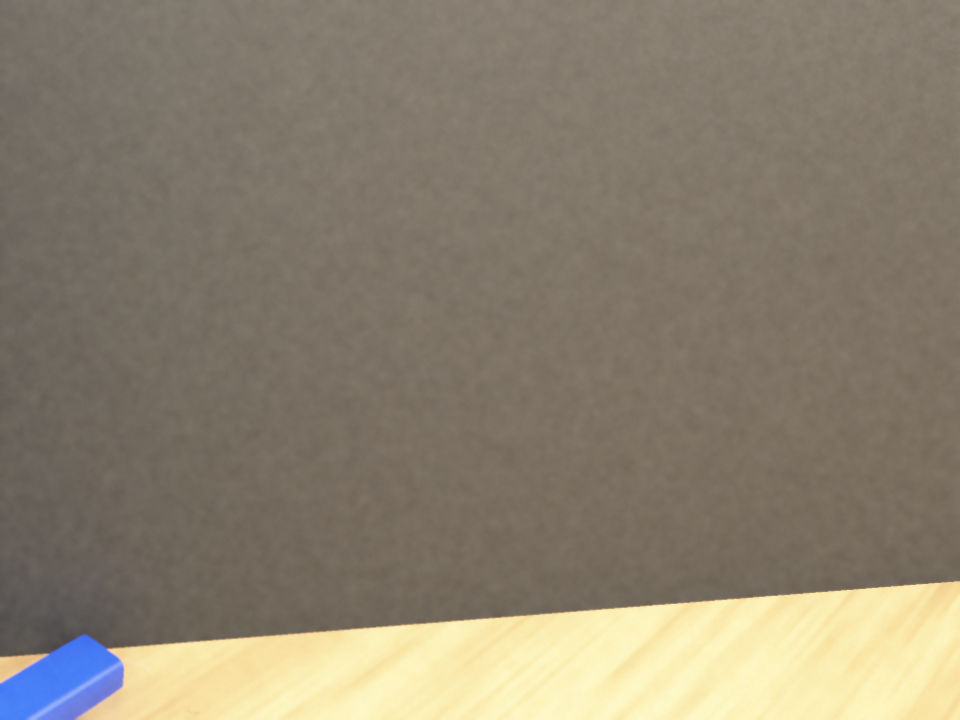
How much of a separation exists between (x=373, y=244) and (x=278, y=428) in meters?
0.04

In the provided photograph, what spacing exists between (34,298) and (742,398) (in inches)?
6.24

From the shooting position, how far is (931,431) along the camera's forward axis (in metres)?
0.32

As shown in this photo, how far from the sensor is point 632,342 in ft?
0.89

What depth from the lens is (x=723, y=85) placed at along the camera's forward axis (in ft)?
0.81

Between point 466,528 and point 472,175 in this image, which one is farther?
point 466,528

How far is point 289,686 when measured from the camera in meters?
0.27

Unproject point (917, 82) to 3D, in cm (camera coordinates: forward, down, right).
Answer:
(26.1, -5.9, 9.2)

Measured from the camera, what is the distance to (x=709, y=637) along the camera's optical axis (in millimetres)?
309

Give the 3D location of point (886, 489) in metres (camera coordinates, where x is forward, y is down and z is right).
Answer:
(0.323, 0.034, 0.106)

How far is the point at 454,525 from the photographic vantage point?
28.2 cm

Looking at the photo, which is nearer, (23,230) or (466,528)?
(23,230)

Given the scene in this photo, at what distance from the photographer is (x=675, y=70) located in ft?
0.79

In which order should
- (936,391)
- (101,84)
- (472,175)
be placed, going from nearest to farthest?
1. (101,84)
2. (472,175)
3. (936,391)

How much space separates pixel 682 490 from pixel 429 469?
67 millimetres

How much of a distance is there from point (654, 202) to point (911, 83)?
0.06 meters

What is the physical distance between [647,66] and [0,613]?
0.17 metres

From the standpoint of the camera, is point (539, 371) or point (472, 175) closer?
point (472, 175)

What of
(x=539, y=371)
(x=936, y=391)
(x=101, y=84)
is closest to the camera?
(x=101, y=84)

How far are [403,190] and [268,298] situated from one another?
0.03 metres

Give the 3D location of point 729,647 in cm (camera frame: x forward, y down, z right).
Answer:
(30.7, 7.2, 6.2)

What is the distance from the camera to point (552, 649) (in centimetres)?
29.4

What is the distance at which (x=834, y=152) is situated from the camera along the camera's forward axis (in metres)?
0.26
